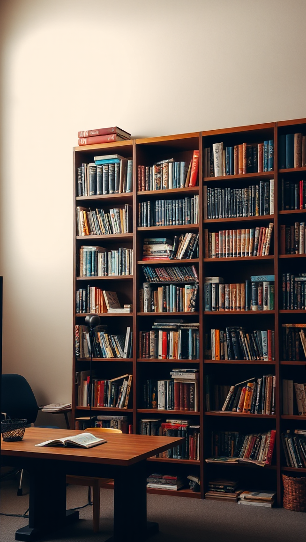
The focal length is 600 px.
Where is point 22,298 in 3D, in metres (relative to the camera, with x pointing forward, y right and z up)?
(5.68, -1.23, -0.26)

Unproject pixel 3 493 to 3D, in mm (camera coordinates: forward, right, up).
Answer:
(4784, -1182, -1762)

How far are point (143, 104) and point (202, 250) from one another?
1.52m

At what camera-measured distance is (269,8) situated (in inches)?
192

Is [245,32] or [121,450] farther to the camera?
[245,32]

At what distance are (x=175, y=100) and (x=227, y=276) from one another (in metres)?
1.59

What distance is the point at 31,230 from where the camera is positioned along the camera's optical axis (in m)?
5.68

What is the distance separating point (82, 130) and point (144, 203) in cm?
109

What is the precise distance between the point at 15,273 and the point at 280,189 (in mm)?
2654

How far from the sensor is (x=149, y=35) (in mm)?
5296

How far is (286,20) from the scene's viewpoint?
15.8ft

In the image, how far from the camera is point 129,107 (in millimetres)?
5333

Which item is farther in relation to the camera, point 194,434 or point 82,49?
point 82,49

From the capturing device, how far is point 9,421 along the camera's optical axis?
3.76 metres

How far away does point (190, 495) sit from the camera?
4583 mm

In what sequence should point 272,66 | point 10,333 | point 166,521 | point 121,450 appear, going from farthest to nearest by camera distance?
point 10,333 > point 272,66 > point 166,521 > point 121,450

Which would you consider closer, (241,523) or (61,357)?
(241,523)

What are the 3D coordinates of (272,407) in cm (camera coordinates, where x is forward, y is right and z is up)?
(445, 89, -101)

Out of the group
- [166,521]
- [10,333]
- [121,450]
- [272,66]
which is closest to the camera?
[121,450]

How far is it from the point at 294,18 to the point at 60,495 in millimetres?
3989

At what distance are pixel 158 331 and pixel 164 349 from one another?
0.16m

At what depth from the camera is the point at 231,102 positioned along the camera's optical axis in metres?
4.96

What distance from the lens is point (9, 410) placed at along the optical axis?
5.01 metres
